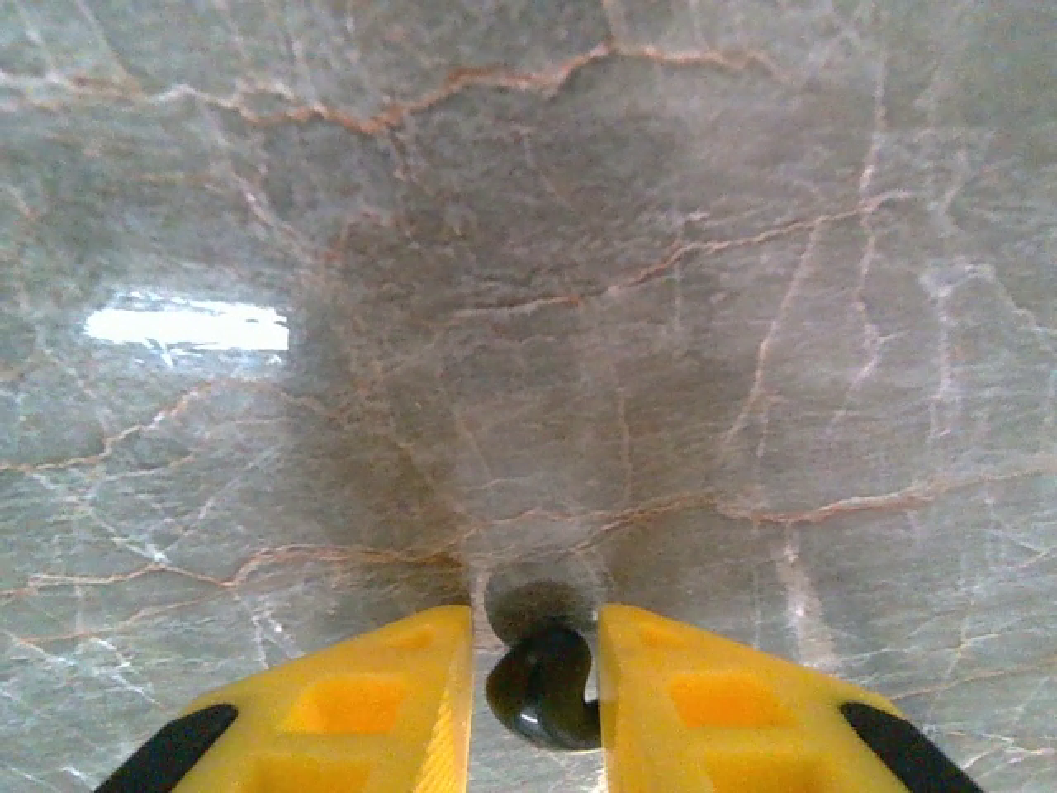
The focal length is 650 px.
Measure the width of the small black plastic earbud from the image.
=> 14 mm.
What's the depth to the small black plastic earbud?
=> 88 mm.
